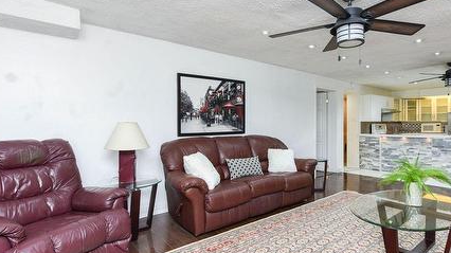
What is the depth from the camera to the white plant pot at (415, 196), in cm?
247.9
